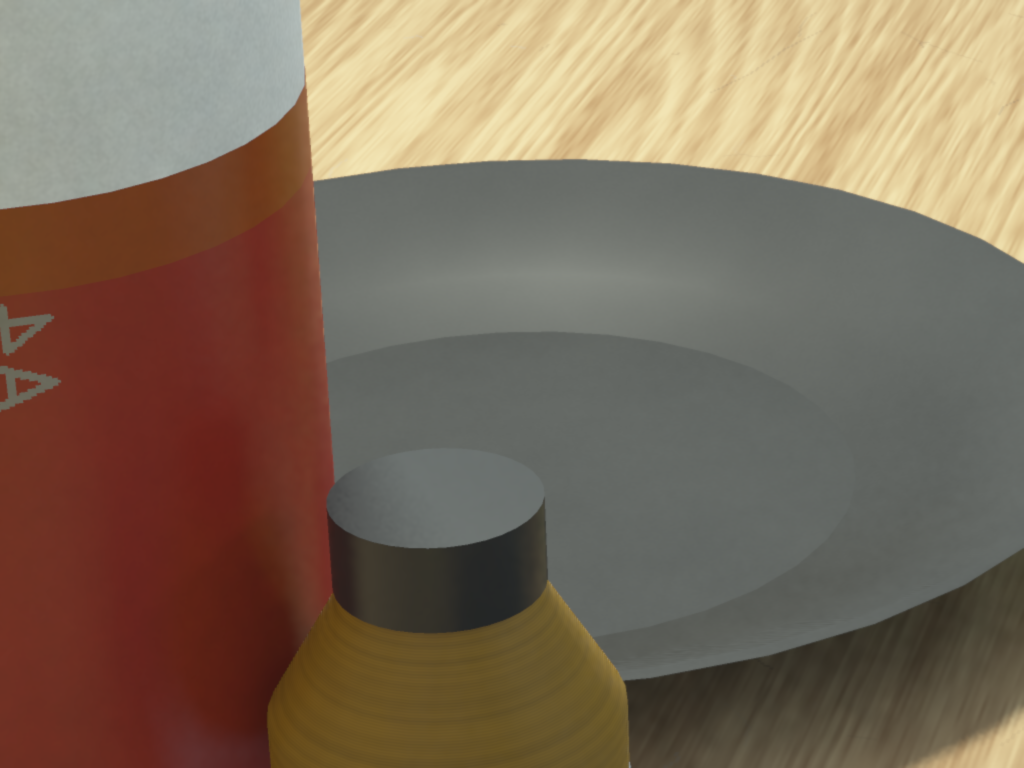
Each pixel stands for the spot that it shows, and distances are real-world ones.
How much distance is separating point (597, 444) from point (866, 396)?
0.192 ft

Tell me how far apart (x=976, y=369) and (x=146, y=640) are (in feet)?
0.930

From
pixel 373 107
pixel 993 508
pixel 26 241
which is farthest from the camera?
pixel 373 107

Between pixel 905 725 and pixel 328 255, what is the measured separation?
22.1 centimetres

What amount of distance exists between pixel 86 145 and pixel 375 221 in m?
0.349

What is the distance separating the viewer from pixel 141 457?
0.468m

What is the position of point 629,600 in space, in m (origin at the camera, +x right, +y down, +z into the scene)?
(0.022, 0.041, 0.657)

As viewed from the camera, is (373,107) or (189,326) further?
(373,107)

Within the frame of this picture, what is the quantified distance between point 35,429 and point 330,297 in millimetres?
319

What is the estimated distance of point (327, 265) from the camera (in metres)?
0.784

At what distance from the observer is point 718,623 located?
2.100 feet

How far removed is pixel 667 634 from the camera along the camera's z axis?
2.096 feet

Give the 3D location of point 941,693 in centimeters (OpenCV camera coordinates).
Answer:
(7.8, 5.6, 62.9)

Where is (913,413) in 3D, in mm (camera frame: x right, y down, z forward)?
(83, 6, 715)

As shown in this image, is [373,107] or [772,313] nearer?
[772,313]

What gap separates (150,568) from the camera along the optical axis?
18.70 inches

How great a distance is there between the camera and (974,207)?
836 millimetres

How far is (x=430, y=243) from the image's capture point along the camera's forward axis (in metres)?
0.792

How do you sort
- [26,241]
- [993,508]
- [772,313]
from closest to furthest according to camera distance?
[26,241], [993,508], [772,313]

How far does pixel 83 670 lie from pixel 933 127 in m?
0.454

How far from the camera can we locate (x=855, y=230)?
2.533 feet

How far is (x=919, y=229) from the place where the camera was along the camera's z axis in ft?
2.508

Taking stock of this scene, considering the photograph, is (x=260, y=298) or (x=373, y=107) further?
(x=373, y=107)
